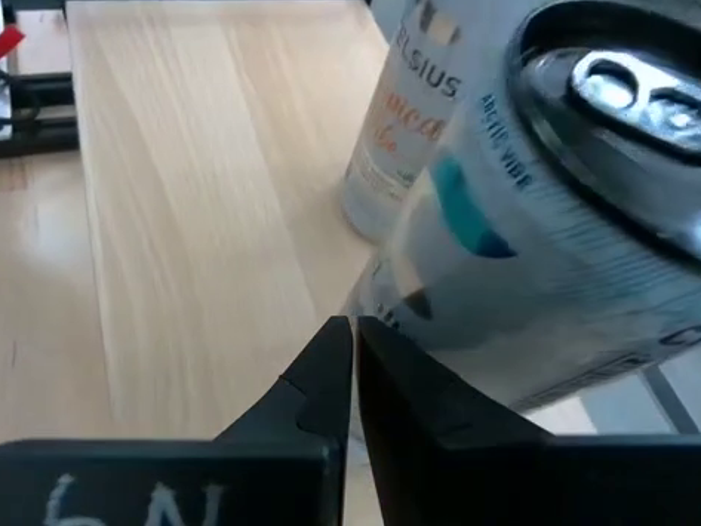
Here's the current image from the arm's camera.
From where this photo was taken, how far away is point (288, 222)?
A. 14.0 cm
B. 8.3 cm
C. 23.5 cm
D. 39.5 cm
C. 23.5 cm
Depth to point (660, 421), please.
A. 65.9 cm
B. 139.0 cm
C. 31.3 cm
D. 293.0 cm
B. 139.0 cm
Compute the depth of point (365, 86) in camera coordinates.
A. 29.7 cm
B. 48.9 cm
A. 29.7 cm
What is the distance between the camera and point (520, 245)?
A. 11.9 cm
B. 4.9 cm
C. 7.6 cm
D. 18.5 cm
C. 7.6 cm
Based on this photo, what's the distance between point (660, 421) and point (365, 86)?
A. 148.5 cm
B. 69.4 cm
A. 148.5 cm
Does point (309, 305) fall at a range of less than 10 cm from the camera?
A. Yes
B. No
B. No
